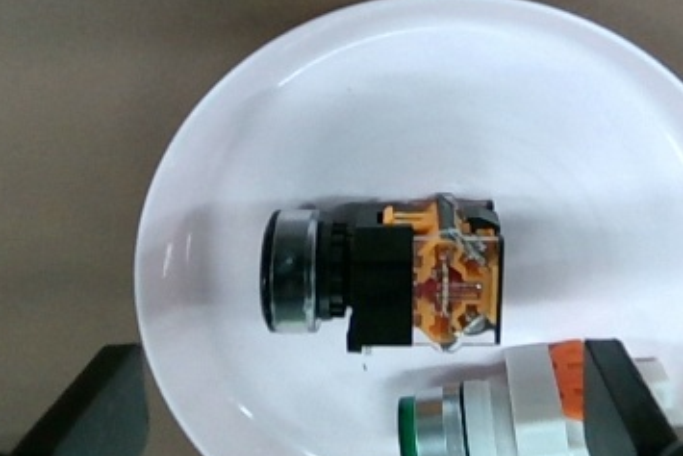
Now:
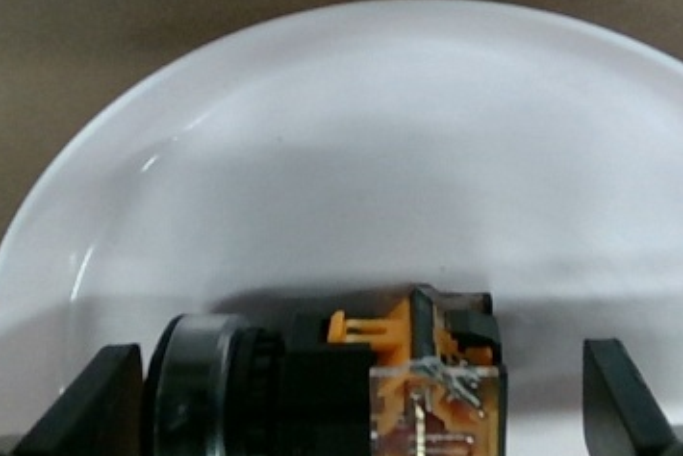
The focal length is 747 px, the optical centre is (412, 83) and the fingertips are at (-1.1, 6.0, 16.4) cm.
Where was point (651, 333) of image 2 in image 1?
[603, 230]
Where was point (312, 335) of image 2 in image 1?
[372, 220]
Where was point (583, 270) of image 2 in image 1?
[558, 185]
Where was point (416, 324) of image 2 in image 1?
[442, 213]
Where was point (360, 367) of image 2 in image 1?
[405, 237]
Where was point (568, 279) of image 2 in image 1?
[547, 191]
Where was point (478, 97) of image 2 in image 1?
[487, 61]
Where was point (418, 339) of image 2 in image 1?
[444, 221]
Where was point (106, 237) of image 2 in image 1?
[224, 160]
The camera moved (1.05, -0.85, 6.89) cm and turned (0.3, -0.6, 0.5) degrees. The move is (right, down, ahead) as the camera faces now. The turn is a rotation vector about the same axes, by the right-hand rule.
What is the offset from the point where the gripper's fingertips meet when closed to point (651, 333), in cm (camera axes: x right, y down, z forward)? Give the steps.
Match in image 1: (603, 230)
Lens distortion: small
Without the rotation = (603, 230) rotated by (-0.3, 0.6, -0.5) degrees = (613, 233)
Disparity in y = 233 - 333 = -100 px
Pixels from centre = 233 - 83 = 150 px
Depth = (focal length * move down - pixels from centre * move ahead) / disparity = (747 * (-0.85) - 150 * 6.89) / (-100) = (-634.95 - 1033.5) / (-100) = -1668.45 / (-100) = 16.7 cm
Right of the camera = (x - centre x) * depth / focal length = (651 - 412) * 16.7 / 747 = 5.3 cm
Down from the camera = (y - centre y) * depth / focal length = (333 - 83) * 16.7 / 747 = 5.6 cm
From the fingertips = (right, down, depth) - fingertips = (5.3, 5.6, 16.7) - (-1.1, 6.0, 16.4) = (6.4, -0.4, 0.3) cm
Is that point where the fingertips would close? no
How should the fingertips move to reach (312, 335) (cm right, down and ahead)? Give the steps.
Match in image 1: (372, 220)
Lens distortion: small
Without the rotation = (372, 220) rotated by (-0.3, 0.6, -0.5) degrees = (381, 224)
Disparity in y = 224 - 335 = -111 px
Pixels from centre = 224 - 83 = 141 px
Depth = (focal length * move down - pixels from centre * move ahead) / disparity = (747 * (-0.85) - 141 * 6.89) / (-111) = (-634.95 - 971.49) / (-111) = -1606.44 / (-111) = 14.5 cm
Right of the camera = (x - centre x) * depth / focal length = (312 - 412) * 14.5 / 747 = -1.9 cm
Down from the camera = (y - centre y) * depth / focal length = (335 - 83) * 14.5 / 747 = 4.9 cm
From the fingertips = (right, down, depth) - fingertips = (-1.9, 4.9, 14.5) - (-1.1, 6.0, 16.4) = (-0.8, -1.1, -1.9) cm
Is that point where the fingertips would close? maybe
